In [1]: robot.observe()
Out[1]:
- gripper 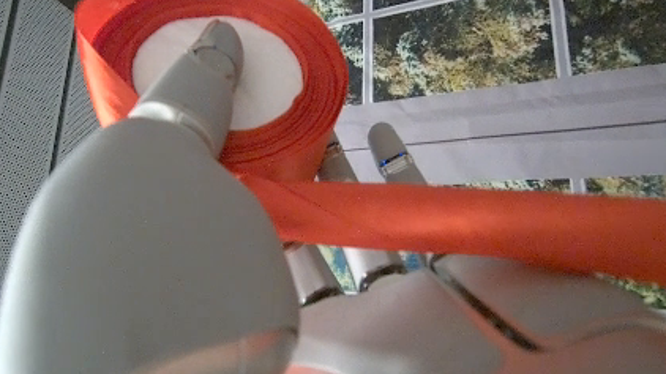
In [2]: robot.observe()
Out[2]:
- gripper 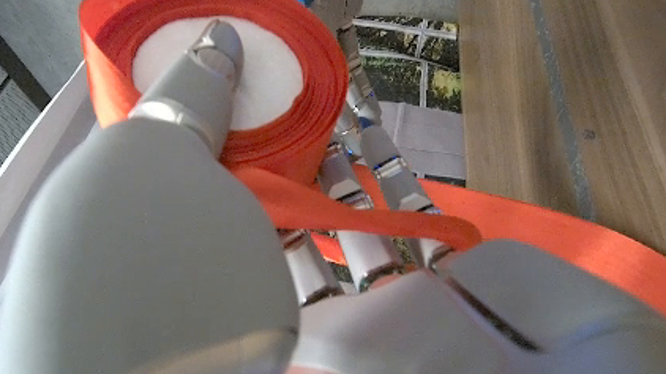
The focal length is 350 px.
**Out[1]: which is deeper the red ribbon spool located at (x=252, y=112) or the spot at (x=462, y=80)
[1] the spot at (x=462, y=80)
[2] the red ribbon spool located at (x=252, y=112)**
[1] the spot at (x=462, y=80)

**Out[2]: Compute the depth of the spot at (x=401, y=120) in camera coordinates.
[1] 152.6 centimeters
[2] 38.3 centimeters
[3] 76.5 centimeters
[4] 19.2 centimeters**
[3] 76.5 centimeters

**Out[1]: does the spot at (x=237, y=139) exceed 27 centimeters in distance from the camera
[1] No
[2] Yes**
[1] No

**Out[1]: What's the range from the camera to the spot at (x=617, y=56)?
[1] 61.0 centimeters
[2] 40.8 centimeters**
[2] 40.8 centimeters

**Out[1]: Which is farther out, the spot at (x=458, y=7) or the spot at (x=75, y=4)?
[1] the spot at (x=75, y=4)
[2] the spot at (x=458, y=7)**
[1] the spot at (x=75, y=4)

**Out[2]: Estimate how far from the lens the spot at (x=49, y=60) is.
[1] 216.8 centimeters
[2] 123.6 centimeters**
[2] 123.6 centimeters

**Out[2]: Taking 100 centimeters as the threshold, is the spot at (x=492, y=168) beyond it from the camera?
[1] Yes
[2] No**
[2] No

